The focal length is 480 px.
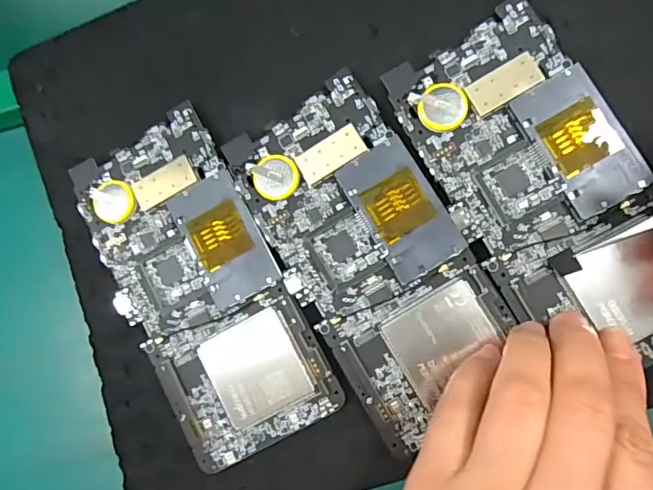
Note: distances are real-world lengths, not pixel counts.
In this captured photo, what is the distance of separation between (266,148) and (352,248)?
6.0cm

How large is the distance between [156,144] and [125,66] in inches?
1.74

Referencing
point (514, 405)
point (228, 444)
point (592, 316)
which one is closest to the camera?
point (514, 405)

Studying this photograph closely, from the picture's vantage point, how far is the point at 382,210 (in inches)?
8.17

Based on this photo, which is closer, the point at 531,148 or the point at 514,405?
the point at 514,405

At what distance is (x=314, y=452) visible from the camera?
214 mm

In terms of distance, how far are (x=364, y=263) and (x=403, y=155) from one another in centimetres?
5.0

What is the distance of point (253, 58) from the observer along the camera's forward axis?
0.762 ft

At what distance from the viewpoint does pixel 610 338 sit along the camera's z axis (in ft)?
0.61

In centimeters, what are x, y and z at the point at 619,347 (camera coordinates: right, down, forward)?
(11.1, 3.9, 18.2)

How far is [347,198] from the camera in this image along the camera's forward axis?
21.1 centimetres

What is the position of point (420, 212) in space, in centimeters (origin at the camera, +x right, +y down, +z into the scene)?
(4.0, -1.4, 20.5)

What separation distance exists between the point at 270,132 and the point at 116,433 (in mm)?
160

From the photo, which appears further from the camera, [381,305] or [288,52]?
[288,52]

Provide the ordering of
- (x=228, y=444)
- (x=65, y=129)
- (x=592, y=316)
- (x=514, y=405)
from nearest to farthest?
(x=514, y=405), (x=592, y=316), (x=228, y=444), (x=65, y=129)

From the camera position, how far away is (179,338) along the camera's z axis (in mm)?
221

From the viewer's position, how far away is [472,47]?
0.682ft

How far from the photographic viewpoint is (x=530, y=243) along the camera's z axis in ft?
0.66

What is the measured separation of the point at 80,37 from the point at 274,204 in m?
0.13

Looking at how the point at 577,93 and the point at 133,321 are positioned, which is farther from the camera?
the point at 133,321

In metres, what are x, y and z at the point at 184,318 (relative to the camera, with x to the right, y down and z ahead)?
(-0.065, 0.034, 0.221)

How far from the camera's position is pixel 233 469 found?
217mm

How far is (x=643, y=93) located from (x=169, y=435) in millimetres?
256
